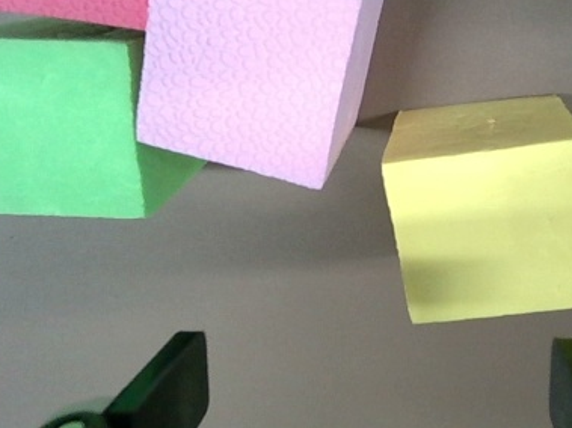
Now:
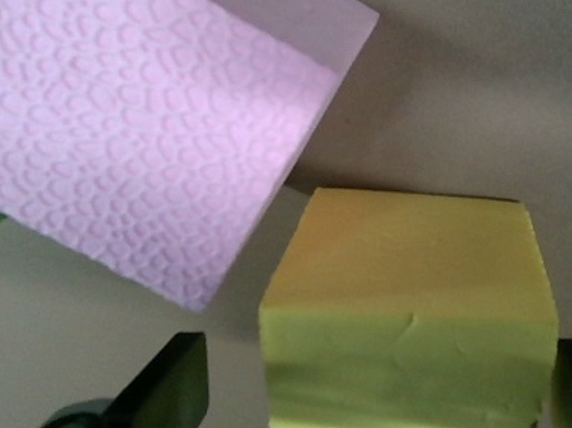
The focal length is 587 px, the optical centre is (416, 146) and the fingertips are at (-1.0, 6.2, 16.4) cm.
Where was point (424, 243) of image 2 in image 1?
[485, 122]
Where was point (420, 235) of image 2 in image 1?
[480, 119]
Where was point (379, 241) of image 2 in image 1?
[452, 126]
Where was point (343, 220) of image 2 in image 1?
[422, 122]
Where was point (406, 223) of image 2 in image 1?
[469, 116]
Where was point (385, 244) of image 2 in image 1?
[456, 127]
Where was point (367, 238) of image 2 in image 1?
[443, 126]
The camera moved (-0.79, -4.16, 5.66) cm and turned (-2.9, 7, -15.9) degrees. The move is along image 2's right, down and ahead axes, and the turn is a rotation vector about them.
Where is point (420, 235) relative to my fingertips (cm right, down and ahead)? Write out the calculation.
In image 1: (480, 119)
Lens distortion: small
With the camera's turn undone = (480, 119) rotated by (2.9, -7, 15.9) degrees = (418, 98)
Disparity in y = 98 − 235 = -137 px
Pixels from centre = 98 − 146 = -48 px
Depth = (focal length × move down − pixels from centre × move ahead) / disparity = (587 × (-4.16) − (-48) × 5.66) / (-137) = (-2441.92 − (-271.68)) / (-137) = -2170.24 / (-137) = 15.8 cm
Right of the camera = (x − centre x) × depth / focal length = (420 − 416) × 15.8 / 587 = 0.1 cm
Down from the camera = (y − centre y) × depth / focal length = (235 − 146) × 15.8 / 587 = 2.4 cm
Offset = (right, down, depth) − fingertips = (0.1, 2.4, 15.8) − (-1.0, 6.2, 16.4) = (1.1, -3.8, -0.6) cm
Would the fingertips close on that exact spot? no
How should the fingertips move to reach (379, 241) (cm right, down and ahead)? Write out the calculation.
In image 1: (452, 126)
Lens distortion: small
With the camera's turn undone = (452, 126) rotated by (2.9, -7, 15.9) degrees = (389, 97)
Disparity in y = 97 − 241 = -144 px
Pixels from centre = 97 − 146 = -49 px
Depth = (focal length × move down − pixels from centre × move ahead) / disparity = (587 × (-4.16) − (-49) × 5.66) / (-144) = (-2441.92 − (-277.34)) / (-144) = -2164.58 / (-144) = 15.0 cm
Right of the camera = (x − centre x) × depth / focal length = (379 − 416) × 15.0 / 587 = -0.9 cm
Down from the camera = (y − centre y) × depth / focal length = (241 − 146) × 15.0 / 587 = 2.4 cm
Offset = (right, down, depth) − fingertips = (-0.9, 2.4, 15.0) − (-1.0, 6.2, 16.4) = (0.1, -3.8, -1.4) cm
Would the fingertips close on that exact spot? no
